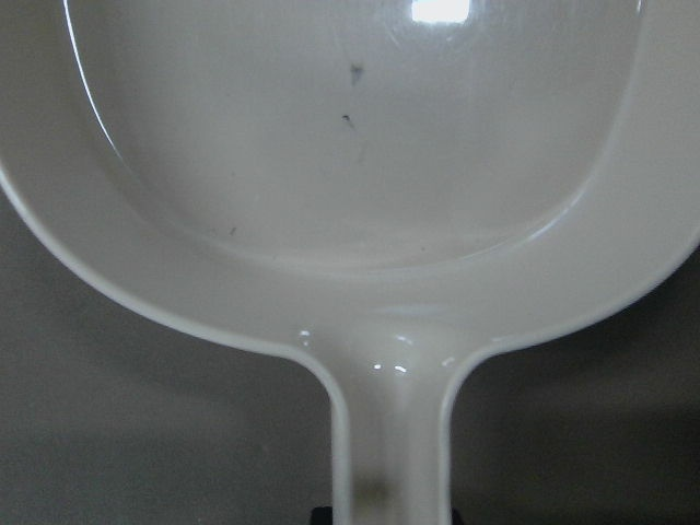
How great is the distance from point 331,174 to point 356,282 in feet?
0.133

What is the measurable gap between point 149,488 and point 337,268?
11.9 cm

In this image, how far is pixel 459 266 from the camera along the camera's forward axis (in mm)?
179

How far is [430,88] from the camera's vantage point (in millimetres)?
180

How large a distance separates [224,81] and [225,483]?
0.155 m

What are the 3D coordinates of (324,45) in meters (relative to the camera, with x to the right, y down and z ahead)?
(-0.009, -0.077, 0.177)

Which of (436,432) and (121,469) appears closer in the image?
(436,432)

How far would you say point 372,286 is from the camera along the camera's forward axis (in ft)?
0.566

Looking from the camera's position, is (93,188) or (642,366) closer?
(93,188)

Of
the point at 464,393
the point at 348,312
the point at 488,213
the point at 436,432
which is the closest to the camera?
the point at 436,432

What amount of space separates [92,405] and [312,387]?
0.281 ft

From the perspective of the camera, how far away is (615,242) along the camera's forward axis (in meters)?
0.163

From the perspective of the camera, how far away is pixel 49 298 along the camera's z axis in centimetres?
19.2

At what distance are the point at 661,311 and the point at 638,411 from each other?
0.143 ft

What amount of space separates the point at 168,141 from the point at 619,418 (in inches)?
8.27

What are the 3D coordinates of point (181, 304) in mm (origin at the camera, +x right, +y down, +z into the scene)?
(-48, 11, 144)

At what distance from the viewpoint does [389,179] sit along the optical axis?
183mm

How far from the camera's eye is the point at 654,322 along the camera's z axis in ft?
0.680

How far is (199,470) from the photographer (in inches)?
8.03

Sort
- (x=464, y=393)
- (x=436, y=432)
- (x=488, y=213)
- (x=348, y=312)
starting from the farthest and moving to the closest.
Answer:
(x=464, y=393)
(x=488, y=213)
(x=348, y=312)
(x=436, y=432)

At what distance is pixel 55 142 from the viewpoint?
0.161 metres

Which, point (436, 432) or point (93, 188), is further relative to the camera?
point (93, 188)

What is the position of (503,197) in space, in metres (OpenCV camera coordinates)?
(0.056, -0.025, 0.186)
